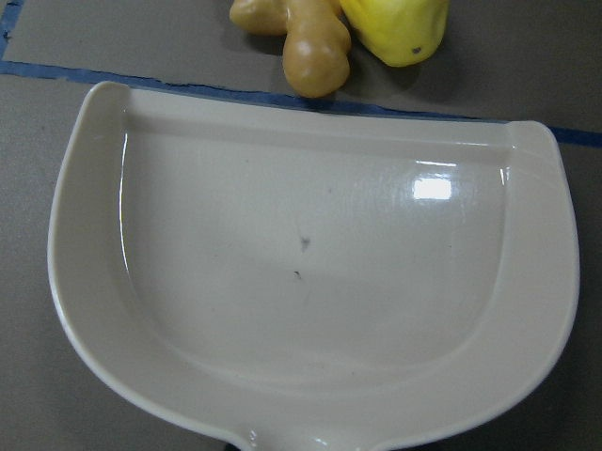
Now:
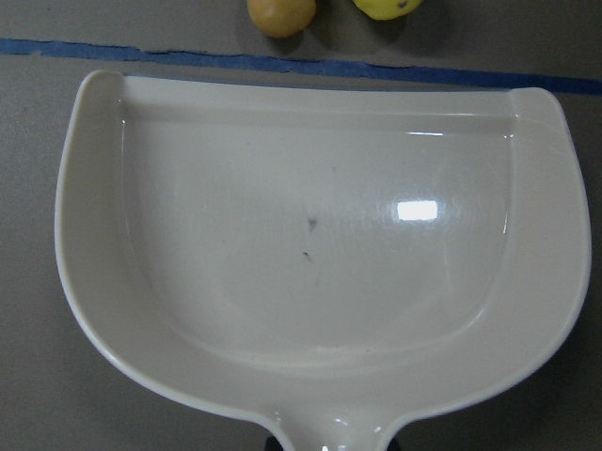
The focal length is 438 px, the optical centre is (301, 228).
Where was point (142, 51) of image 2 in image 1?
[163, 82]
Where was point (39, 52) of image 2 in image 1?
[65, 77]
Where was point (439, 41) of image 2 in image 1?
[450, 91]
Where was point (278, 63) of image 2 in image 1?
[294, 101]
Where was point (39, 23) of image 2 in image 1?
[68, 53]
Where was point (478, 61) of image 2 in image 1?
[488, 111]
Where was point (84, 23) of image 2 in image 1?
[111, 55]
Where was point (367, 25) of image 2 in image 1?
[382, 73]
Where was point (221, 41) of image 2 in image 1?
[240, 79]
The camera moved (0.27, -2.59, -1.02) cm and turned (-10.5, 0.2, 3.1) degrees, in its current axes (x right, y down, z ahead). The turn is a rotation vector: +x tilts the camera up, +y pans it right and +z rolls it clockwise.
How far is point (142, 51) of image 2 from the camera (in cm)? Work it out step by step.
Same point in image 1: (163, 82)
Lens distortion: small
Without the rotation = (163, 82) rotated by (10.5, -0.2, -3.1) degrees = (139, -6)
Parallax in y = -6 - 51 = -57 px
Pixels from centre = -6 - 228 = -234 px
Depth = (focal length * move down - pixels from centre * move ahead) / parallax = (438 * (-2.59) - (-234) * (-1.02)) / (-57) = (-1134.42 - 238.68) / (-57) = -1373.1 / (-57) = 24.1 cm
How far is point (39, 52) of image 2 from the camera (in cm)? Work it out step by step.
Same point in image 1: (65, 77)
Lens distortion: small
Without the rotation = (65, 77) rotated by (10.5, -0.2, -3.1) degrees = (32, -6)
Parallax in y = -6 - 52 = -58 px
Pixels from centre = -6 - 228 = -234 px
Depth = (focal length * move down - pixels from centre * move ahead) / parallax = (438 * (-2.59) - (-234) * (-1.02)) / (-58) = (-1134.42 - 238.68) / (-58) = -1373.1 / (-58) = 23.7 cm
